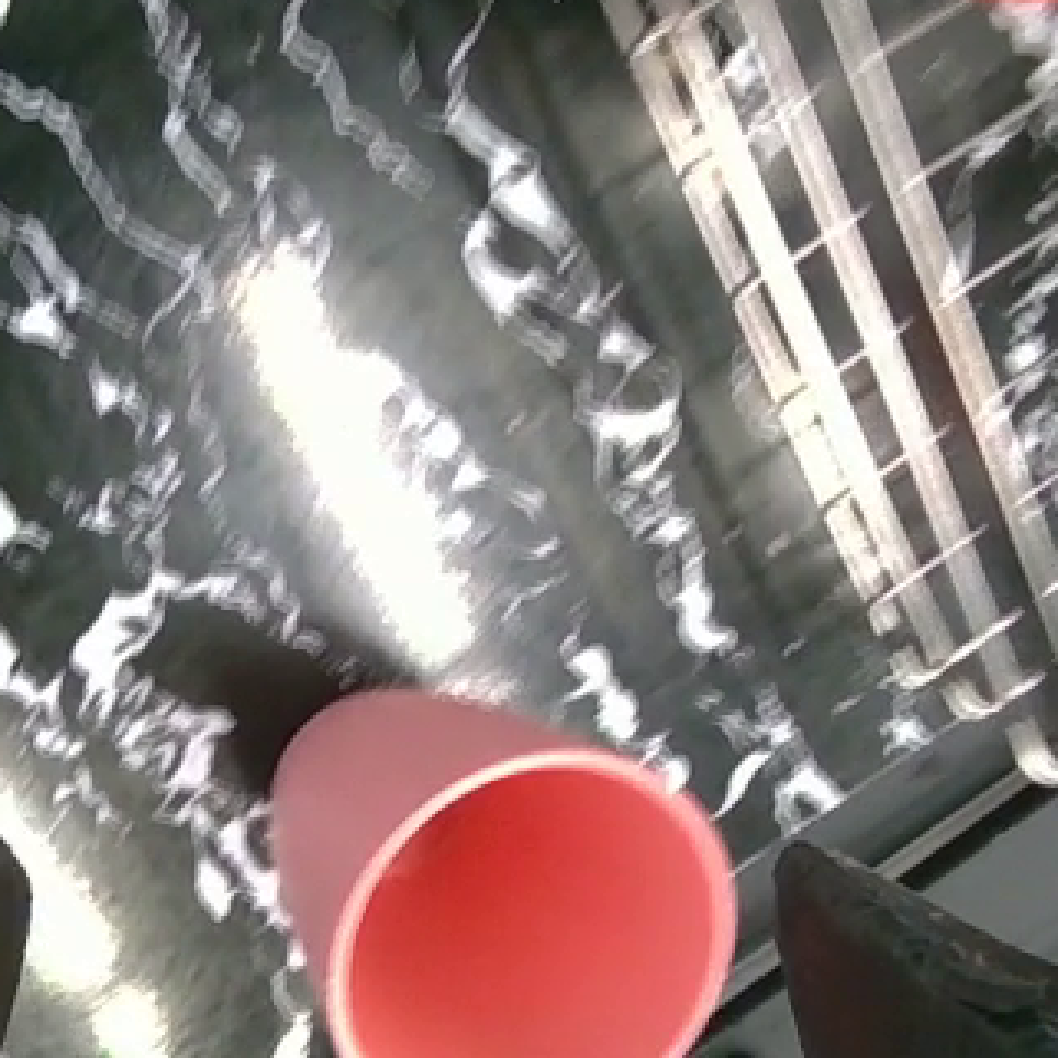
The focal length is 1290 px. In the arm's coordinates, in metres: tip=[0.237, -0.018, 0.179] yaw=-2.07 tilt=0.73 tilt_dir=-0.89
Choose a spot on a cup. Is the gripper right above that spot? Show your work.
Cup: at (509, 904)
Going straight down, the gripper lands at: (183, 646)
Error right in the image ≈ 0.063 m
Error up in the image ≈ -0.052 m
Image right, in the arm's axes = (cos(yaw), sin(yaw)) = (cos(-2.07), sin(-2.07)) = (-0.479, -0.878)
Image up, in the arm's axes = (-sin(yaw), cos(yaw)) = (0.878, -0.479)
Move = error right · image right + error up · image up = 0.063 · (-0.479, -0.878) + (-0.052) · (0.878, -0.479) = (-0.076, -0.030) m
Goal = tip + move = (0.237, -0.018) + (-0.076, -0.030) = (0.161, -0.048) m
Distance to move = √((-0.076)² + (-0.030)²) = 0.082 m
Lined up (within 0.02 m)? 0.082 ≥ 0.02, so no
